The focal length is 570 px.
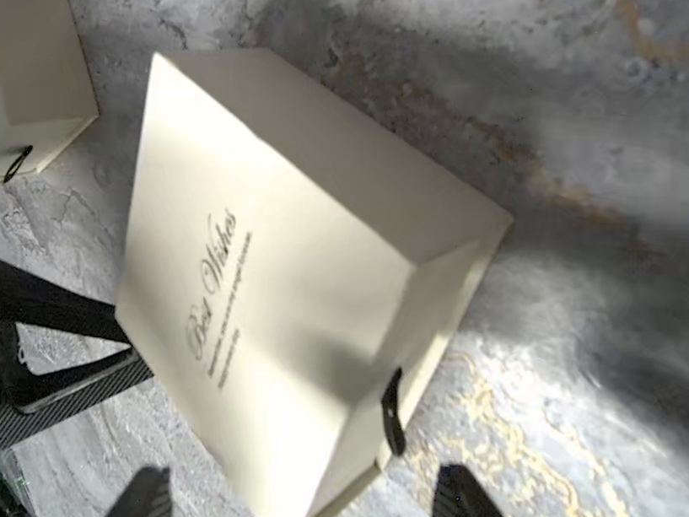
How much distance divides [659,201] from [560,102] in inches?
0.90

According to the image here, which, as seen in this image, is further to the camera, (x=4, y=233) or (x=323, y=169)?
(x=4, y=233)

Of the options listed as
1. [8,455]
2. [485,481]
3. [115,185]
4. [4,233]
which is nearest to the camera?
[485,481]

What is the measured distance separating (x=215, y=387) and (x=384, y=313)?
0.059 meters

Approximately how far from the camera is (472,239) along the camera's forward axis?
4.12 inches

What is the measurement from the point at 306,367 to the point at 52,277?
227 mm

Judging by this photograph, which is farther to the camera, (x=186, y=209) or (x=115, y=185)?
(x=115, y=185)

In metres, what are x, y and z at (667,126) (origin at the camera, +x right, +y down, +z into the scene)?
(0.053, -0.021, 0.095)

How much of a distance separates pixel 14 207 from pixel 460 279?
0.286 meters

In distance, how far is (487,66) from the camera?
0.111m

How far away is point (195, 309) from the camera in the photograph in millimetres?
135

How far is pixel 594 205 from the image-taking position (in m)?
0.106

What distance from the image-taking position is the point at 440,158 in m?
0.124

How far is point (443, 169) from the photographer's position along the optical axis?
12.2 centimetres

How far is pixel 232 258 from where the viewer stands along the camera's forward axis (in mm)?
121

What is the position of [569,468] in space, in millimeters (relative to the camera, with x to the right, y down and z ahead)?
(44, 38, 123)

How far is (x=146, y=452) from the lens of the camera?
25.4 centimetres
